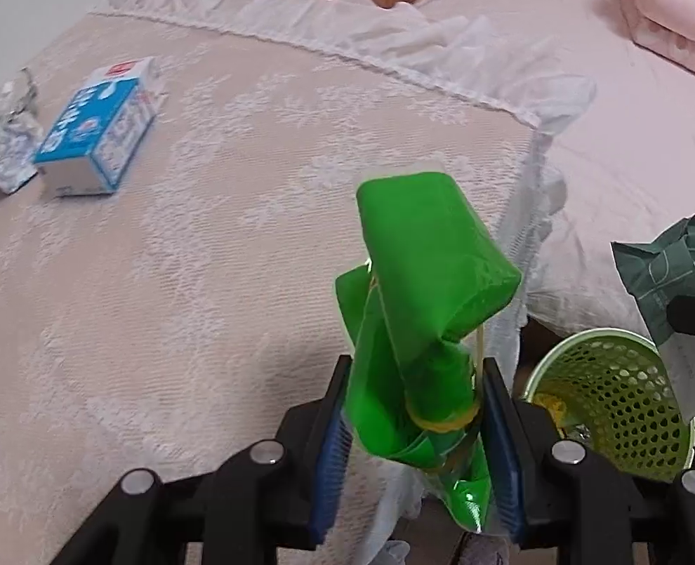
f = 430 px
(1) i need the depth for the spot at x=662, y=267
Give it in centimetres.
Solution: 17.5
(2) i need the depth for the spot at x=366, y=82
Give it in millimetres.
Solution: 297
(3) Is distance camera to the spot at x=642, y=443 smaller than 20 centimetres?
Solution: no
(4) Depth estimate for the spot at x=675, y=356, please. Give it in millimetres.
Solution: 170
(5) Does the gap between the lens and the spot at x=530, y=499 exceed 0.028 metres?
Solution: yes
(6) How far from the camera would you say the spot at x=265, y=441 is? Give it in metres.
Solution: 0.083
